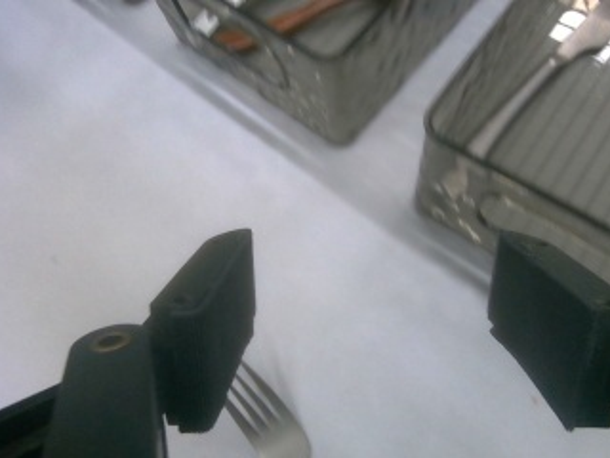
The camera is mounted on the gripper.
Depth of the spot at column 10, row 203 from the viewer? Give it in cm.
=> Approx. 26.9 centimetres.
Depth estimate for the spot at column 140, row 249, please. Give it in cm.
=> Approx. 24.5 centimetres.
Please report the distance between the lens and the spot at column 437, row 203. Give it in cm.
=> Approx. 20.4 centimetres.
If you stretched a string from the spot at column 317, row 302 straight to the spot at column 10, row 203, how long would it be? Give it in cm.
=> Approx. 20.3 centimetres.
